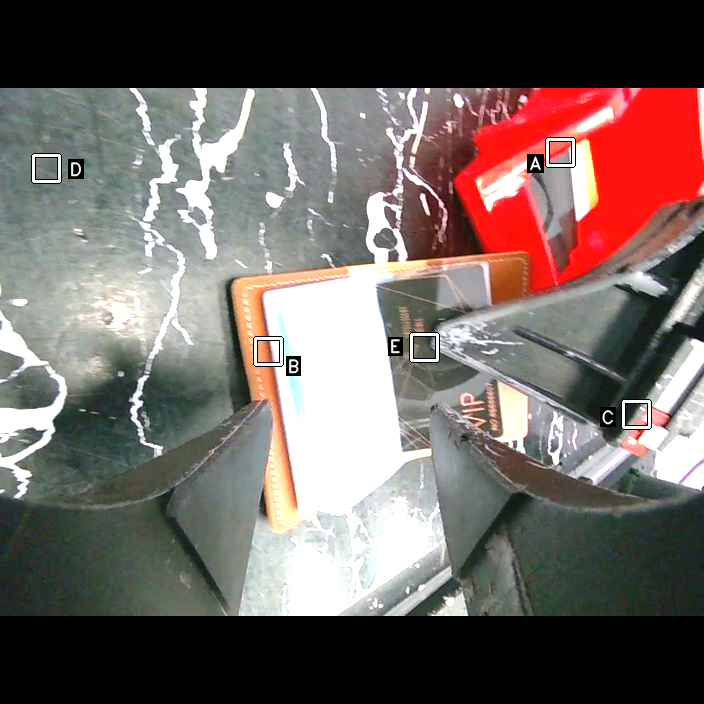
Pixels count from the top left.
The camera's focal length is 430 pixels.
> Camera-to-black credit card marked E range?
around 20.2 cm
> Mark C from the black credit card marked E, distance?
around 8.9 cm
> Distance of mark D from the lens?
around 12.1 cm
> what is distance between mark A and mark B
around 15.9 cm
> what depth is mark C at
around 16.5 cm
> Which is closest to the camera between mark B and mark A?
mark B
